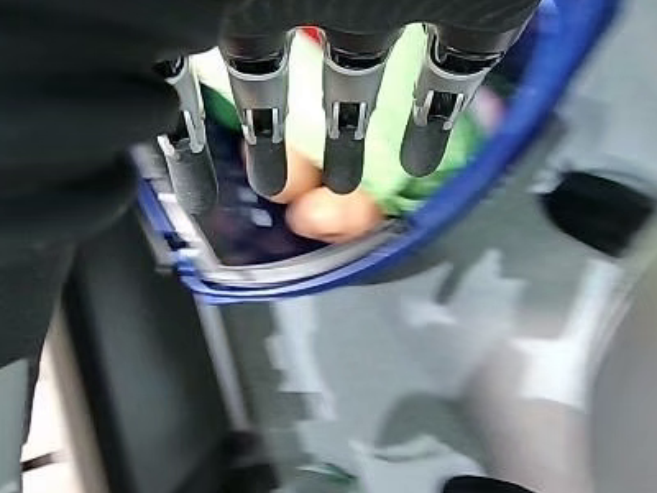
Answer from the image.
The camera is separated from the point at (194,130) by 154 mm.
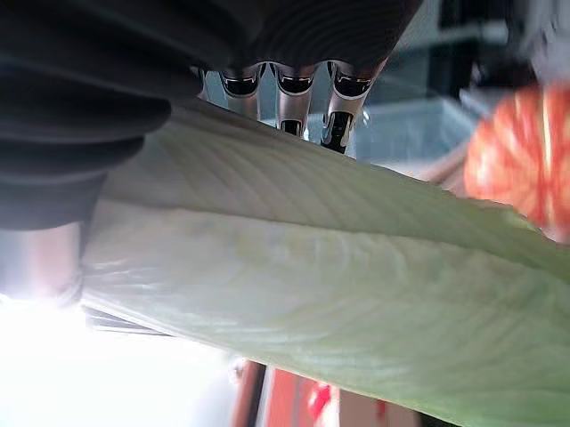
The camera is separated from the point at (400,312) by 99 mm.
